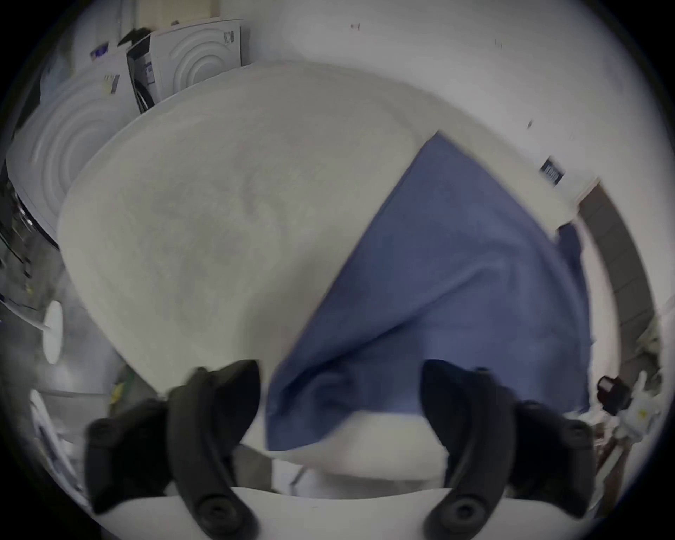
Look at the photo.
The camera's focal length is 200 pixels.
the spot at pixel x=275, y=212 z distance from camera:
18.7 centimetres.
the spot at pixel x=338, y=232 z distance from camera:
19.1 centimetres.
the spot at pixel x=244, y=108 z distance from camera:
27.6 centimetres.
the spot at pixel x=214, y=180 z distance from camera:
19.1 centimetres.
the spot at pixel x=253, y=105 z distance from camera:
28.5 centimetres.
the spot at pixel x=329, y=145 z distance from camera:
25.0 centimetres.
